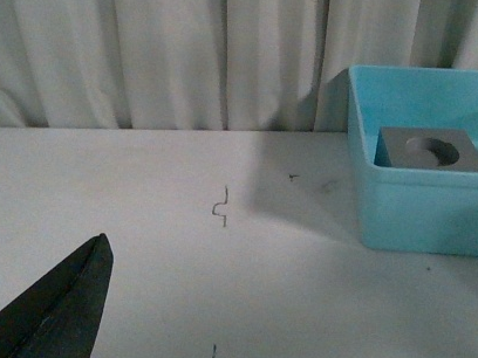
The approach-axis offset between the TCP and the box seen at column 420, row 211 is 257mm.
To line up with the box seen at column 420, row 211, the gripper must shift right.
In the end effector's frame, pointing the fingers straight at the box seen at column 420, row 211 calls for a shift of 146mm to the right and 195mm down.
